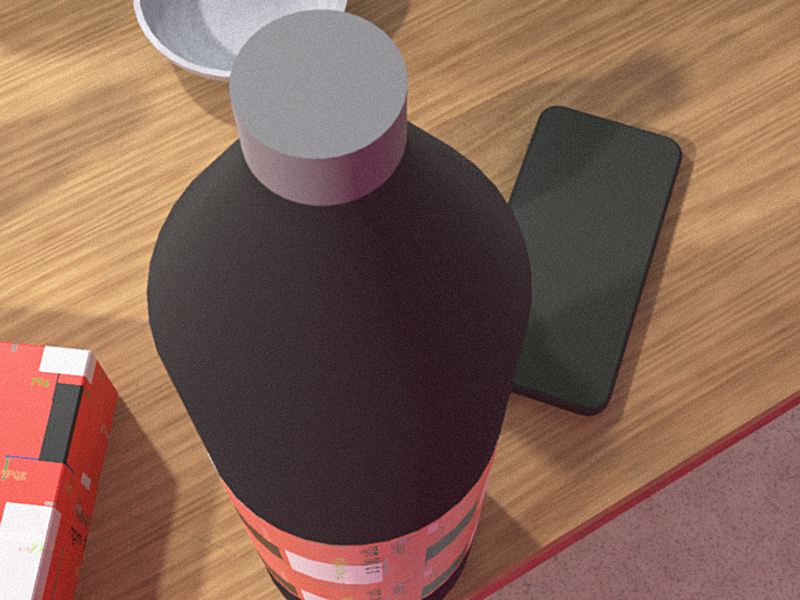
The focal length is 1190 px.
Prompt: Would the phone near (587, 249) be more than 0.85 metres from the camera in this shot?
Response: no

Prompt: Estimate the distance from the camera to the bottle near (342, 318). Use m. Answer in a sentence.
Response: The bottle near (342, 318) sits about 0.229 metres away.

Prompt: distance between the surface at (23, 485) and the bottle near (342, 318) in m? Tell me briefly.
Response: Best guess: 0.253 metres.

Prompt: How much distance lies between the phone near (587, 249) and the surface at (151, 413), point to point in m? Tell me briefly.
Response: Roughly 0.202 metres.

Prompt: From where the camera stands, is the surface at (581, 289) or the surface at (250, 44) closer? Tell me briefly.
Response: The surface at (250, 44), I think.

